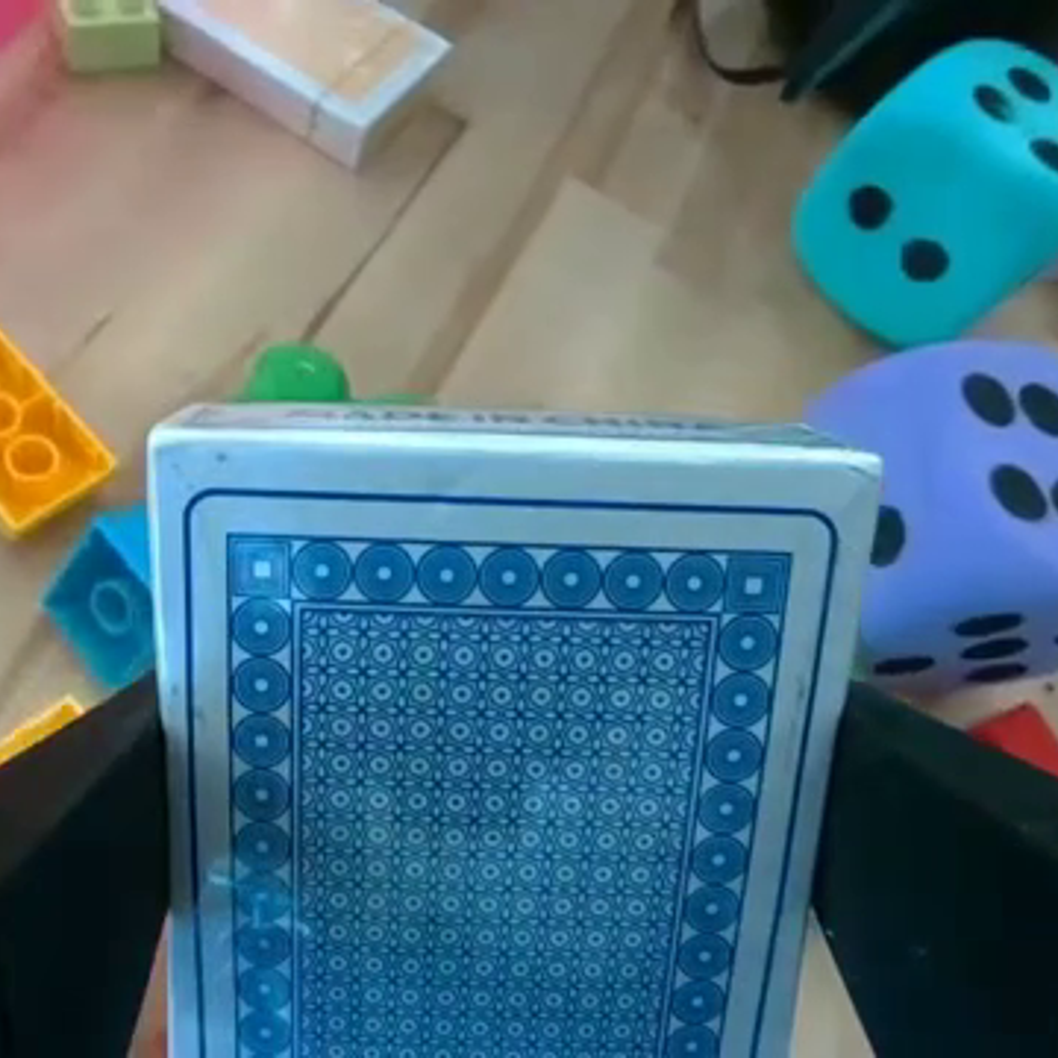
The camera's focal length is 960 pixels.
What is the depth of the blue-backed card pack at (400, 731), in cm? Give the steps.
True size: about 6.3 cm
Edge pixels: (166, 731), (833, 731)
Size in pixels = 833 - 166 = 667 px
Depth = focal length * true size / size in pixels = 960 * 6.3 / 667 = 9.1 cm
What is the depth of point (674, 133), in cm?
39.9
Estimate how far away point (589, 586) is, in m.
0.085
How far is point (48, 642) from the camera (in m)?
0.245
